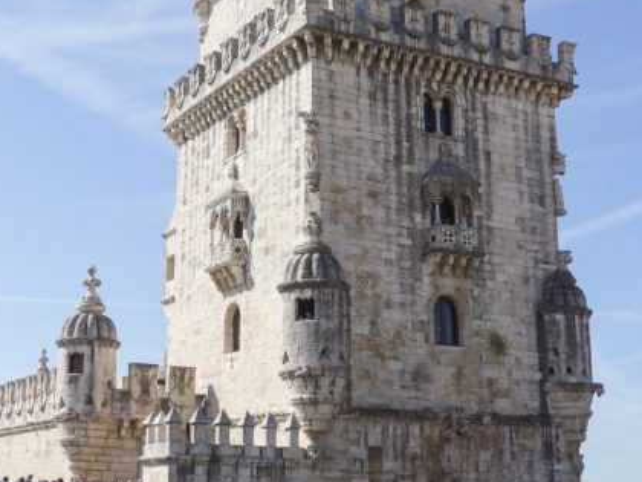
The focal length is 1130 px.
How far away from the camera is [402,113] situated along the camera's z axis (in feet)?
110

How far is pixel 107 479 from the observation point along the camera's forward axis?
115 feet

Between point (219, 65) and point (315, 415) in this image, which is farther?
point (219, 65)

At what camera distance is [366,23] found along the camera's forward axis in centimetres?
3293

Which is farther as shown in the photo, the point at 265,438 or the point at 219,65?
the point at 219,65

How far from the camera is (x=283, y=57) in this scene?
3301cm

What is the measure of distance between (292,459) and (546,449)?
8750 millimetres

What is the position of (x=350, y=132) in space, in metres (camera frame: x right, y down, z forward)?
(0.84, -3.09, 32.30)

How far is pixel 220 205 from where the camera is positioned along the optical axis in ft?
115

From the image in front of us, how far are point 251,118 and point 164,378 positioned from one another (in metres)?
8.78

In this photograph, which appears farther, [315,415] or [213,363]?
[213,363]

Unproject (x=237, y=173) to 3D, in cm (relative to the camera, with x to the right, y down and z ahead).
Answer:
(-259, -209, 3500)

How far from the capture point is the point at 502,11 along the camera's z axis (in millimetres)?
37026

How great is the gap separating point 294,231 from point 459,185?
17.5 feet

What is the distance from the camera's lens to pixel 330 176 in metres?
31.7

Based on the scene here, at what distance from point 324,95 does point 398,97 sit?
8.60ft

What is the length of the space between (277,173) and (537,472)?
11623 millimetres

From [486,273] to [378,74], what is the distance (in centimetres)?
672

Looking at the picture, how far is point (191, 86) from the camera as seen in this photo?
38001 mm

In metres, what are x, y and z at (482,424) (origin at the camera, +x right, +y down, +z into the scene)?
(4.61, 5.26, 32.77)

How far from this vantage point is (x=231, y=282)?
3414 cm
